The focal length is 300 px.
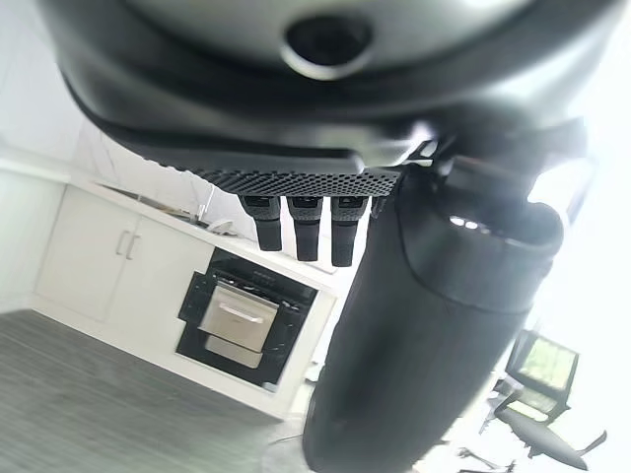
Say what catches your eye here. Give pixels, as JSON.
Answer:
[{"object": "dark built-in appliance", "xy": [237, 320]}]

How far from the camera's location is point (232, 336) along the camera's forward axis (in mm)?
1388

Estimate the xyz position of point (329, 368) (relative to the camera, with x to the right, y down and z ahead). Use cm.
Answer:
(0.0, 3.5, 8.8)

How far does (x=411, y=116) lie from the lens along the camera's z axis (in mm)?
51

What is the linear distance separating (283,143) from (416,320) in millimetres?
50

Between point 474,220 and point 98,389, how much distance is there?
1526mm

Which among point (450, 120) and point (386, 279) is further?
point (386, 279)

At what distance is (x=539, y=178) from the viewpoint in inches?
2.41

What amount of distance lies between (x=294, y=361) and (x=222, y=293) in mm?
468

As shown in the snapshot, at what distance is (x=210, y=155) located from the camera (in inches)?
2.37

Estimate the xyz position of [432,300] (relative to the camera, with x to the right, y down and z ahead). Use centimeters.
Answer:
(2.4, 1.2, 7.1)

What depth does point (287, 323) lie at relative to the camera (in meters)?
1.417

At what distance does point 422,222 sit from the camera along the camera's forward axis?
0.067 m

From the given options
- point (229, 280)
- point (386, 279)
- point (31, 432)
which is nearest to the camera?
point (386, 279)

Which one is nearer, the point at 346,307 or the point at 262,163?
the point at 262,163

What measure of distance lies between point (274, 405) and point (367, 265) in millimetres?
1553

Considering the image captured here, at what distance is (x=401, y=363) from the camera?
0.074m

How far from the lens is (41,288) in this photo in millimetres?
1466
